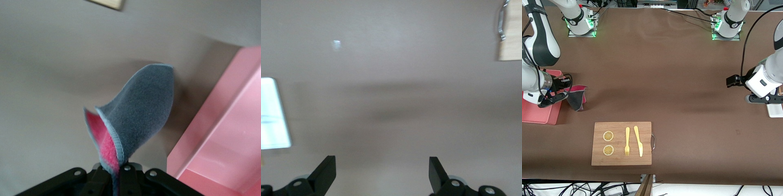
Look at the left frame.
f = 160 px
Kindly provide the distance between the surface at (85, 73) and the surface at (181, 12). 22.4 cm
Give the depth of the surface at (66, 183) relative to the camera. 9.9 cm
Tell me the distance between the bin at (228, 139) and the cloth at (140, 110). 30.0 cm
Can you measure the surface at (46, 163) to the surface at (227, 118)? 48.9 cm
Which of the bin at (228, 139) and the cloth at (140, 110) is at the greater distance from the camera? The bin
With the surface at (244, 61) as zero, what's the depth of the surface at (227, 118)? 8.2 cm
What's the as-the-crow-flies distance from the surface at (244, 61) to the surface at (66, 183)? 29.6 cm
